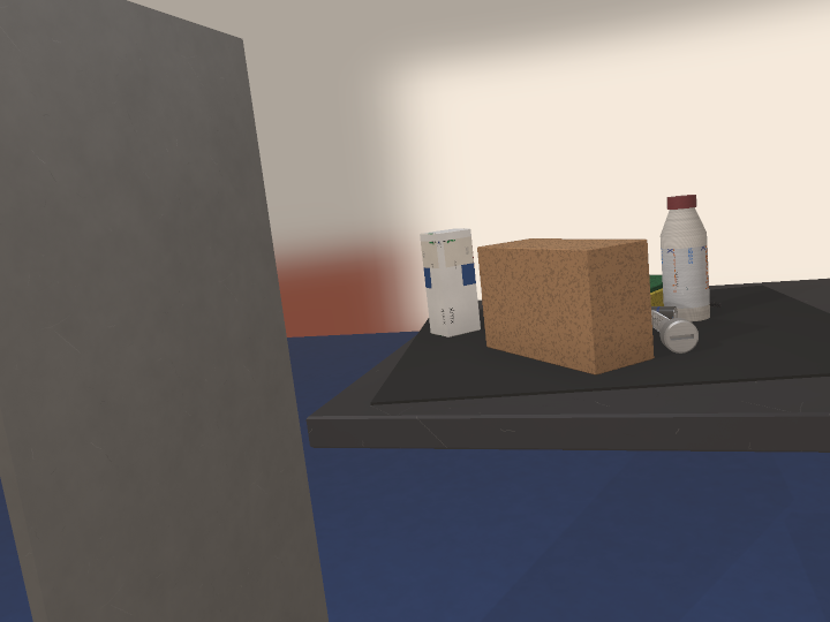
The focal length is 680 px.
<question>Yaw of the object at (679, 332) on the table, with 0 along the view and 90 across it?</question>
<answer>About 5 degrees</answer>
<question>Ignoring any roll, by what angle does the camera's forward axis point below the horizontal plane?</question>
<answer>About 10 degrees</answer>
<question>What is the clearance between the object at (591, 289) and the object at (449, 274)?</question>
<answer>About 8.0 centimeters</answer>
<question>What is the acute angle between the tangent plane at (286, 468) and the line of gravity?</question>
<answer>About 0 degrees</answer>
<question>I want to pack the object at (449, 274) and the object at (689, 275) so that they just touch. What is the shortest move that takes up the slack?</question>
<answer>About 20.8 centimeters</answer>
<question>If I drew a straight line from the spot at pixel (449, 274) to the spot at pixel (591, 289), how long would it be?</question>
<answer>About 24.7 centimeters</answer>
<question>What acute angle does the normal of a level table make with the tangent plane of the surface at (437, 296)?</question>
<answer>About 0 degrees</answer>
